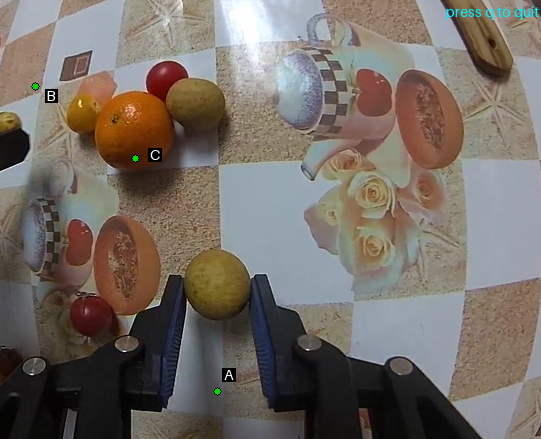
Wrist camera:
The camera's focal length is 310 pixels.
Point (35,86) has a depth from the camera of 15.5 cm.
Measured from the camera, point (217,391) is 14.3 cm away.
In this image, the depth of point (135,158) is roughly 12.4 cm.
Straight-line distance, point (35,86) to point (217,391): 23.0 cm.
